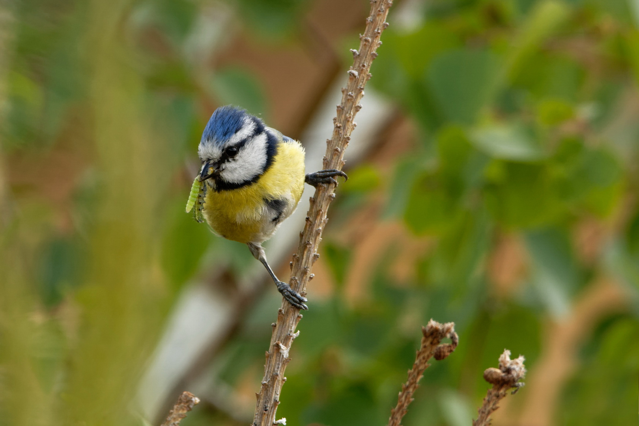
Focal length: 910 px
Prompt: So how far away from us is the blue tit in this picture in cm? Answer in a sentence.
Response: It's roughly 31.0 centimeters from the lens.

